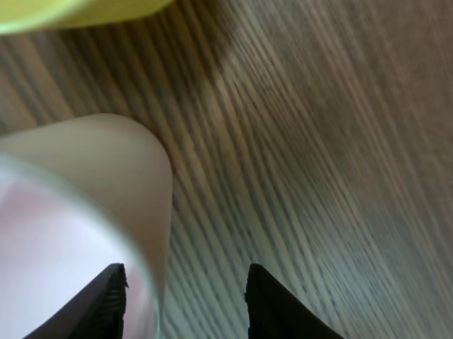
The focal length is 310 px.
left-right and up-down from the gripper's centerline to the cup @ (29, 208): left by 0.065 m, up by 0.002 m
gripper advance needed to reach the cup @ (29, 208): 0.036 m
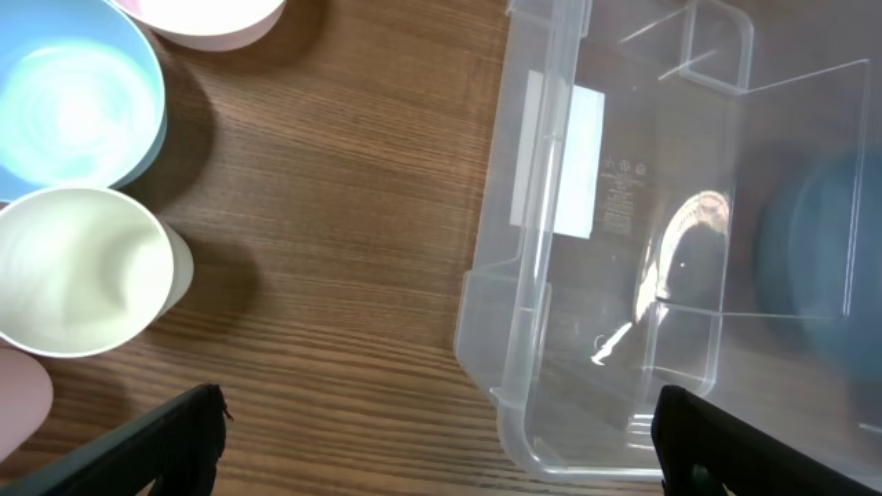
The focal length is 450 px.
left-right and up-down from the gripper's centerline to the small bowl @ (222, 33): left by 0.125 m, up by 0.071 m
gripper advance needed to reach the small bowl @ (222, 33): 0.210 m
